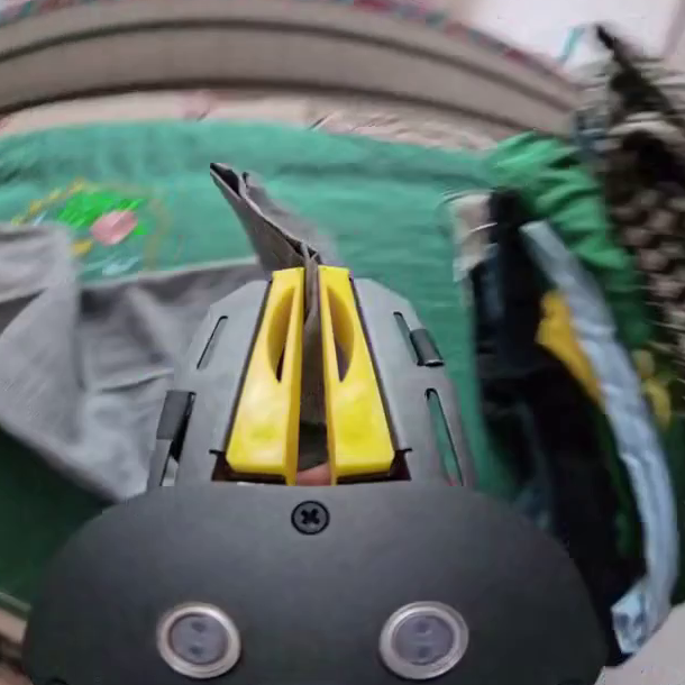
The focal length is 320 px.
measured depth of the point at (536,57) - 1.42m.
distance between the point at (438,24) and the point at (536,57) - 0.92m.
the point at (107,49)/the point at (417,250) closer to camera - The point at (417,250).
